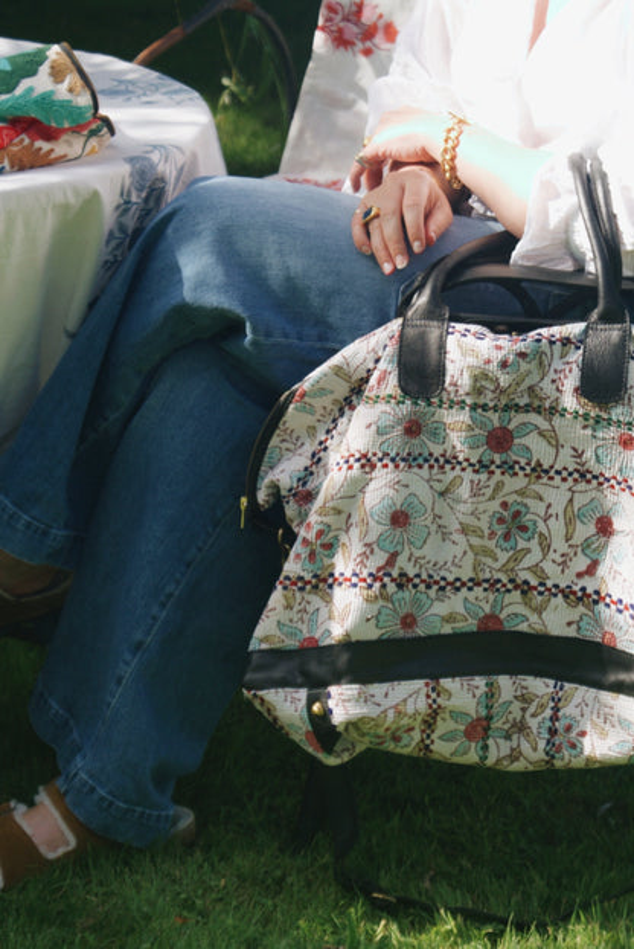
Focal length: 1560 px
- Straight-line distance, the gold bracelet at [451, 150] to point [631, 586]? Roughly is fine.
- 0.4 m.
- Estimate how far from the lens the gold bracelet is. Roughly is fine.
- 1.3 m.
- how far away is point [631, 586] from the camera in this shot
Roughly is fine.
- 1.1 m.
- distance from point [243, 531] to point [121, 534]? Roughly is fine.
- 0.1 m.
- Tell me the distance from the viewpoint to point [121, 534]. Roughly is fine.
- 1.2 m.
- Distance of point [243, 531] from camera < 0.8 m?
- Nope.
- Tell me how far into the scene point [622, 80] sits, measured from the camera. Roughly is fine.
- 1.3 m.
